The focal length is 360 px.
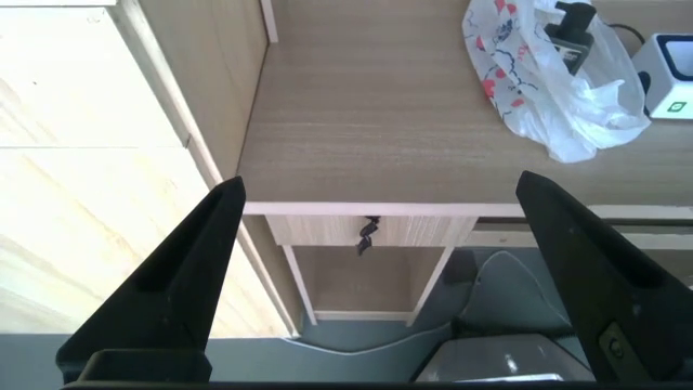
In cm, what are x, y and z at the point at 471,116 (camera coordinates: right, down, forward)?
(17.7, -12.3, 51.0)

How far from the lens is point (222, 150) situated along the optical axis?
0.395 m

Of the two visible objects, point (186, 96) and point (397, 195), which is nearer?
point (186, 96)

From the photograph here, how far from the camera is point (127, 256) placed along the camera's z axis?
52.1 cm

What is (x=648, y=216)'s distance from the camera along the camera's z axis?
442 millimetres

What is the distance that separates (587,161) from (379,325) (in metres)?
0.743

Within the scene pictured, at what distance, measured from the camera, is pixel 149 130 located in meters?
0.304

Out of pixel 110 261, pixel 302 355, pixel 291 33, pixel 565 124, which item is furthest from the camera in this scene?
pixel 302 355

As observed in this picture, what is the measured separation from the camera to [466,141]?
19.01 inches

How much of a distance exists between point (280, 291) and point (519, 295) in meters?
0.751

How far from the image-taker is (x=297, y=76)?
55.4 cm

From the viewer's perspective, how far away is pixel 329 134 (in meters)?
0.485

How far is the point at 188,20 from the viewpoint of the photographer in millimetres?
308

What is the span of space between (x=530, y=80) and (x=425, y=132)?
142 millimetres

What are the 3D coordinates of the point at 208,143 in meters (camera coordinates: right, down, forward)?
(-0.139, -0.059, 0.355)

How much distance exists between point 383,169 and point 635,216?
1.036ft

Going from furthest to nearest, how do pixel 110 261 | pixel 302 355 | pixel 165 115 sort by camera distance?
pixel 302 355 → pixel 110 261 → pixel 165 115

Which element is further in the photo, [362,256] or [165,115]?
[362,256]

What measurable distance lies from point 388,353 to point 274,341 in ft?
1.066

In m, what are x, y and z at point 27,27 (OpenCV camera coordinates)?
(-0.205, -0.112, 0.227)

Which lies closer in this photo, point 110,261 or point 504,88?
point 504,88

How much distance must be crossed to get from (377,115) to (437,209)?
16.8 cm

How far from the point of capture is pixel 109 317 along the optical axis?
0.074m
